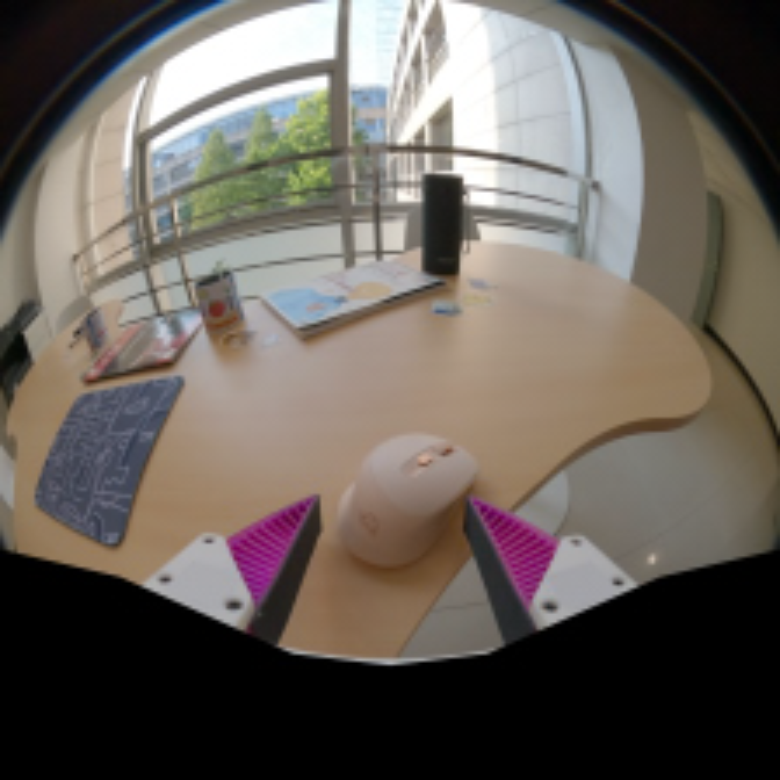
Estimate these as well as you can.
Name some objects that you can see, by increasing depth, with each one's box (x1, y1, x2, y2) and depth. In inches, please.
pink computer mouse: [338, 432, 477, 568], 6.9 in
pen cup: [195, 272, 244, 331], 15.8 in
red magazine: [84, 310, 202, 383], 16.6 in
illustrated book: [261, 261, 446, 338], 17.9 in
small blue card: [432, 299, 463, 317], 18.3 in
black cylindrical speaker: [421, 174, 463, 275], 19.4 in

